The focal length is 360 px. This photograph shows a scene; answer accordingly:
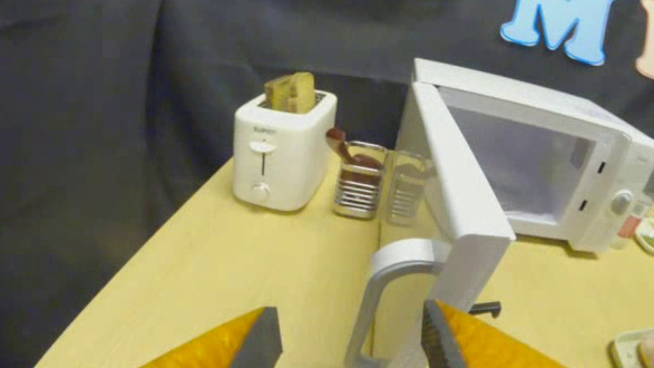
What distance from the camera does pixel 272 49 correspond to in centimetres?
84.2

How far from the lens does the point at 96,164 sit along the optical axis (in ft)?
2.25

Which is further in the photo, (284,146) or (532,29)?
(532,29)

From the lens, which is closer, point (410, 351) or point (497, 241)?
point (497, 241)

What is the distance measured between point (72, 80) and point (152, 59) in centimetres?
31.9

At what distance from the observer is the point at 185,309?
365mm

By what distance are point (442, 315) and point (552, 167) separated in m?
0.63

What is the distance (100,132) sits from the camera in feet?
2.24

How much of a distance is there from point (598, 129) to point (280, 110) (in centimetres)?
52.8

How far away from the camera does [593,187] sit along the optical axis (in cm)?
49.6

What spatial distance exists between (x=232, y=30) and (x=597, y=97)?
3.620 ft

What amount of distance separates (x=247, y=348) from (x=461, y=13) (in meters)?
0.94

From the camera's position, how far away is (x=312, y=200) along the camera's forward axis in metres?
0.63

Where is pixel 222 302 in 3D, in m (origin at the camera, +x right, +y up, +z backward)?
(-0.125, -0.159, -0.388)

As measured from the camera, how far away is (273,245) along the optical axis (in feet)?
1.64

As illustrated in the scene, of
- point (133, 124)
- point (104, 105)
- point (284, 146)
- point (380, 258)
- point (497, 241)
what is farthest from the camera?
point (133, 124)

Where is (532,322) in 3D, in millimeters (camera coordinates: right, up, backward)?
(278, -225, -399)

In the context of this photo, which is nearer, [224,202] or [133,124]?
[224,202]

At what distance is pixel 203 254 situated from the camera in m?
0.46

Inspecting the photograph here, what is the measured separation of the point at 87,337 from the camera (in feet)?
0.94

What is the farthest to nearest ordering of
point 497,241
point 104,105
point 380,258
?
point 104,105, point 380,258, point 497,241

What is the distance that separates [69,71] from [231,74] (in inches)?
17.17

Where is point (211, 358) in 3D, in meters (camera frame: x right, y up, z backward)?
(-0.040, -0.067, -0.102)
